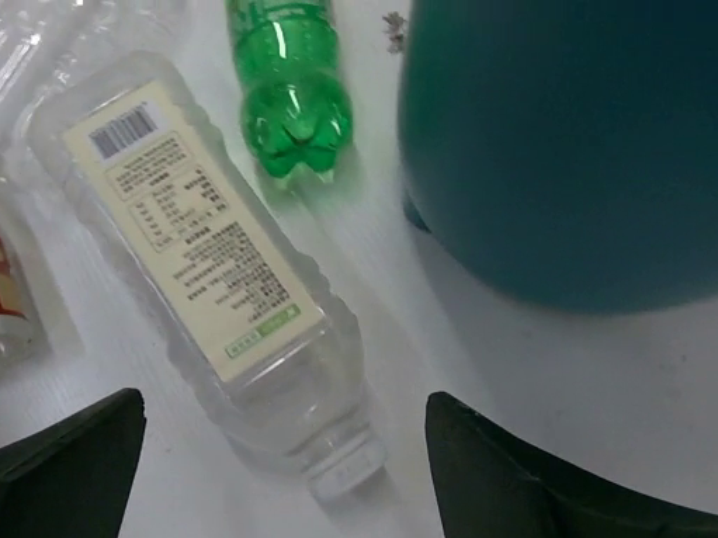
Suppose the fingers open to 9.4 cm. Is the white label too wide to slip between them? -> no
The white label stays where it is. Does the green bottle need to move up or down in the image to get there? -> down
For horizontal centring in the photo, must the white label travel left or right? -> right
